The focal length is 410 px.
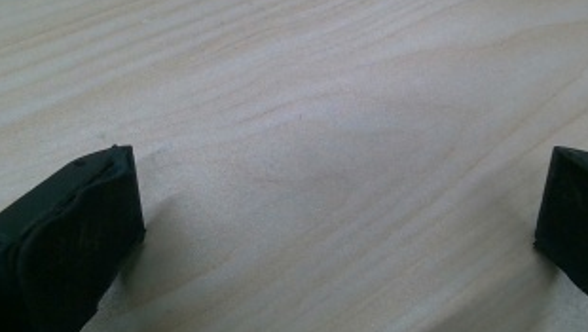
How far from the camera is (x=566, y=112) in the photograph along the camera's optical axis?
11.1 cm

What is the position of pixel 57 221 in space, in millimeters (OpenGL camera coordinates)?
(-35, -8, -63)

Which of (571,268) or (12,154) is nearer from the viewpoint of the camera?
(571,268)

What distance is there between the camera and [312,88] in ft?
0.379

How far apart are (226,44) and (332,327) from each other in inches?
3.26

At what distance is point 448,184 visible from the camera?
0.104m

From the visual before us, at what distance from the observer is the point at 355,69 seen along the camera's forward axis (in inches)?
4.64

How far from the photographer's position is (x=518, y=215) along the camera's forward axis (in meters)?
0.101

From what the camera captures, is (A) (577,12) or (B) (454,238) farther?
(A) (577,12)

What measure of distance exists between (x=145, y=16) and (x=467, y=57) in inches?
3.91

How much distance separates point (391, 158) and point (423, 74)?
0.094 ft

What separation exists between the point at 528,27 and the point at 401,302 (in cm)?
9.3

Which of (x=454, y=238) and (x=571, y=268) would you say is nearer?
(x=571, y=268)

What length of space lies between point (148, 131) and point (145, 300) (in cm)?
4.3

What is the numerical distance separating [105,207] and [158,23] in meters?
0.073

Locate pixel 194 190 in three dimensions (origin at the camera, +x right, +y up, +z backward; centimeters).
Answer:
(-2.5, -0.6, -10.5)

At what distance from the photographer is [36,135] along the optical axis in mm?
111

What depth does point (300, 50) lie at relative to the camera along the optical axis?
121mm

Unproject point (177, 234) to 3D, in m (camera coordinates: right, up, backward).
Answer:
(-0.028, -0.016, -0.101)

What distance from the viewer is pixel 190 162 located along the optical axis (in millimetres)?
108

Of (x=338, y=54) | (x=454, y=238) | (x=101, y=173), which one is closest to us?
(x=101, y=173)

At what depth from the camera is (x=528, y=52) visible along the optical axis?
0.119m

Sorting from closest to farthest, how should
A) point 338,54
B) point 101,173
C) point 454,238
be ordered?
point 101,173 → point 454,238 → point 338,54
